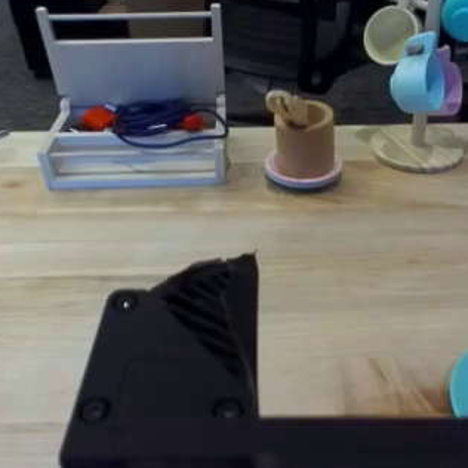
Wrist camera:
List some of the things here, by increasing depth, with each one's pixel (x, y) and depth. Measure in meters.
1. blue toy mug: [416, 83]; 0.507 m
2. wooden cup: [308, 151]; 0.523 m
3. pink coaster: [310, 184]; 0.532 m
4. dark blue cable: [144, 119]; 0.561 m
5. white wooden box: [86, 74]; 0.590 m

